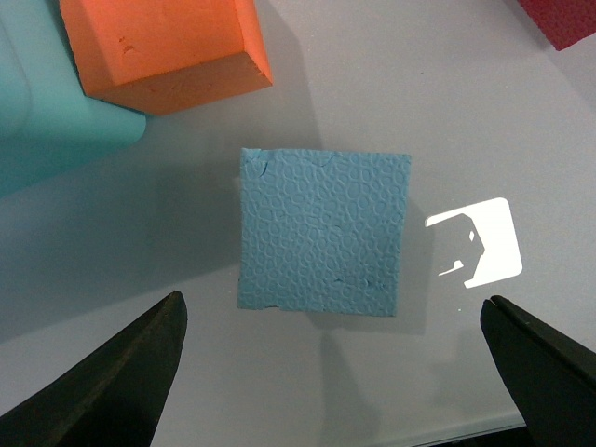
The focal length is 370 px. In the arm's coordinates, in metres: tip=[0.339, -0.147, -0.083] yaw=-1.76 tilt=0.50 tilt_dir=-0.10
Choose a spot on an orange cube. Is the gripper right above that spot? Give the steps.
Orange cube: at (152, 56)
Going straight down, the gripper lands at: (325, 286)
Offset right in the picture ≈ -0.063 m
Offset up in the picture ≈ 0.080 m
Picture right, in the arm's axes = (cos(yaw), sin(yaw)) = (cos(-1.76), sin(-1.76)) = (-0.188, -0.982)
Picture up, in the arm's axes = (-sin(yaw), cos(yaw)) = (0.982, -0.188)
Move = offset right × picture right + offset up × picture up = -0.063 × (-0.188, -0.982) + 0.080 × (0.982, -0.188) = (0.090, 0.047) m
Target = tip + move = (0.339, -0.147) + (0.090, 0.047) = (0.429, -0.100) m
Length of the move = √(0.090² + 0.047²) = 0.102 m
Lined up (within 0.02 m)? 0.102 ≥ 0.02, so no
